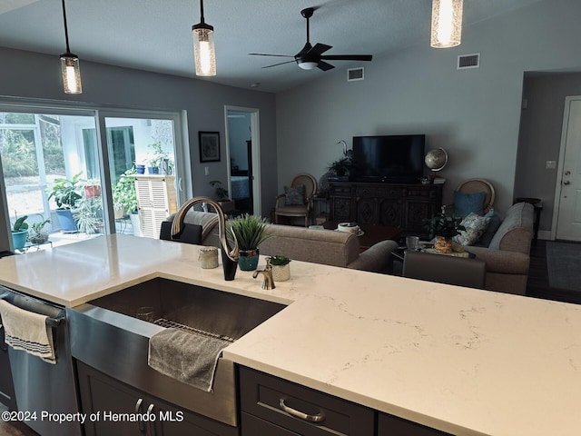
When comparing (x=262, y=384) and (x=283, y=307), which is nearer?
(x=262, y=384)

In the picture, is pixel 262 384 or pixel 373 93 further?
pixel 373 93

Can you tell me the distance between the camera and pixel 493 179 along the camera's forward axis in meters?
5.90

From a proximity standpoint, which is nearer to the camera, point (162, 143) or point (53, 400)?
point (53, 400)

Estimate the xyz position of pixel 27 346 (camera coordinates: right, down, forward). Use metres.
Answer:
(-1.17, 0.57, 1.78)

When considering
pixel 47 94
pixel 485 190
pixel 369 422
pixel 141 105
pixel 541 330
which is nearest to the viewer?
pixel 369 422

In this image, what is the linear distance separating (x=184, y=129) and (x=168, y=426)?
15.7 ft

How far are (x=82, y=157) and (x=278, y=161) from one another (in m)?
3.92

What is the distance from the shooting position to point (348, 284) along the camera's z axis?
175cm

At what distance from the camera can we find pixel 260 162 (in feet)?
23.7

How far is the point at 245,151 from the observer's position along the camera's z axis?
9812mm

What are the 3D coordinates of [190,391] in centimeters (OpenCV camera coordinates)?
(-33, 57, 131)

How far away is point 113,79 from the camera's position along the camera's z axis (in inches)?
179

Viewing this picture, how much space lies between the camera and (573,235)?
20.1 ft

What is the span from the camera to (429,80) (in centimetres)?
613

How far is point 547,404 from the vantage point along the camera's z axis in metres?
0.94

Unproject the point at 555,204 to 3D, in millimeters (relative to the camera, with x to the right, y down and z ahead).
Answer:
(4079, -203, 6137)

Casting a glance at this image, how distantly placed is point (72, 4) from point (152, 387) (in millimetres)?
3000

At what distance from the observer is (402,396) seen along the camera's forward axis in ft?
3.22

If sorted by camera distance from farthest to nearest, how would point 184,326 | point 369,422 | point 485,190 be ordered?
point 485,190 > point 184,326 > point 369,422

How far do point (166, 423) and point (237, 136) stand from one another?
8.76 meters

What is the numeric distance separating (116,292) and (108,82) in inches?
136

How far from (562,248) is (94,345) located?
6.31 m
